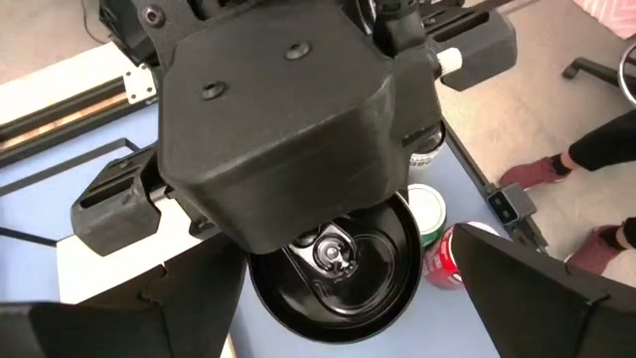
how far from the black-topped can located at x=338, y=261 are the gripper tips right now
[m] Estimated at 0.010 metres.
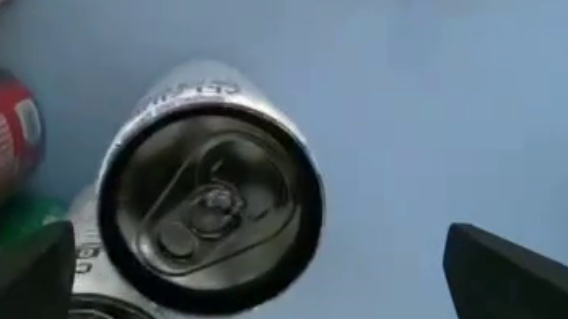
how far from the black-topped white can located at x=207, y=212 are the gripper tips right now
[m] Estimated at 0.026 metres.
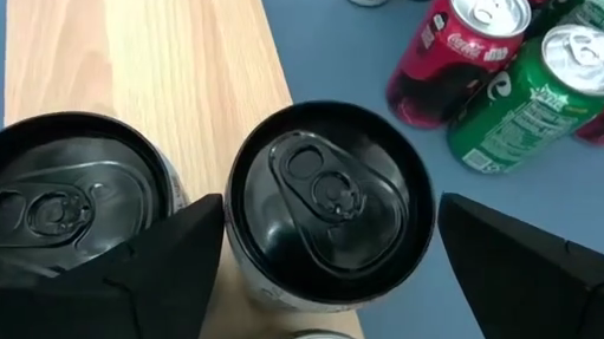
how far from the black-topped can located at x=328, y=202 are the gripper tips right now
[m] Estimated at 0.015 metres.
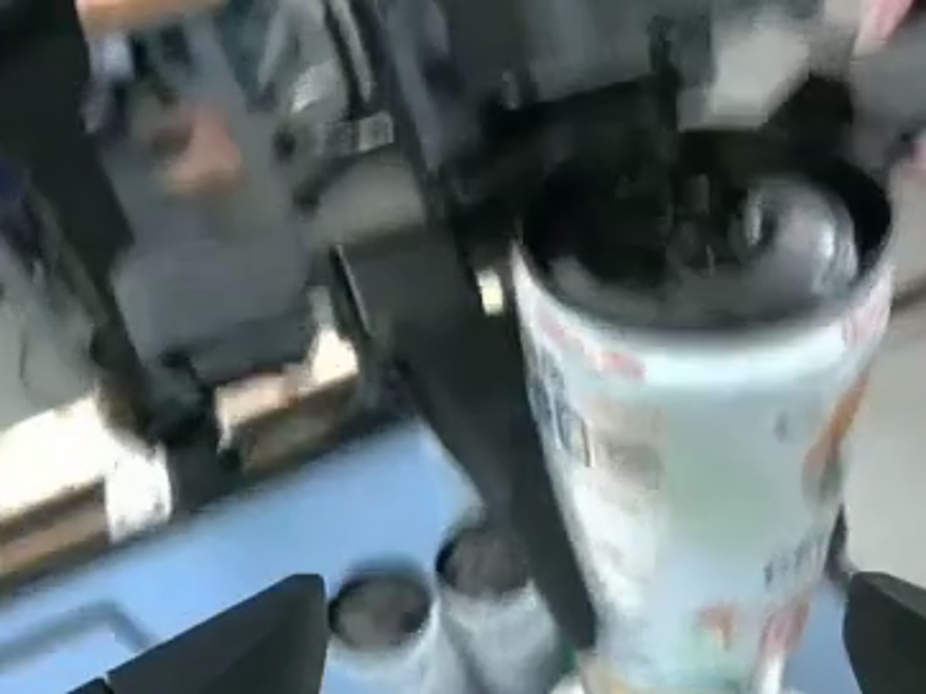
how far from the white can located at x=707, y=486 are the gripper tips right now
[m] Estimated at 0.034 metres.
